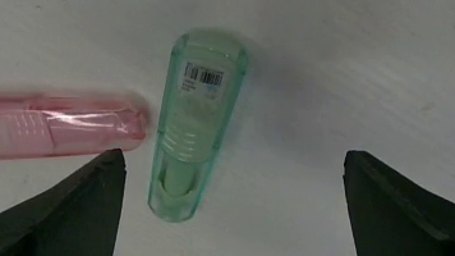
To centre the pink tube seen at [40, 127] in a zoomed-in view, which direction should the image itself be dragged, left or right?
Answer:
right
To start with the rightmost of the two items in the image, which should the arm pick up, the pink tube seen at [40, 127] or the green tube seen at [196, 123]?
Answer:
the green tube
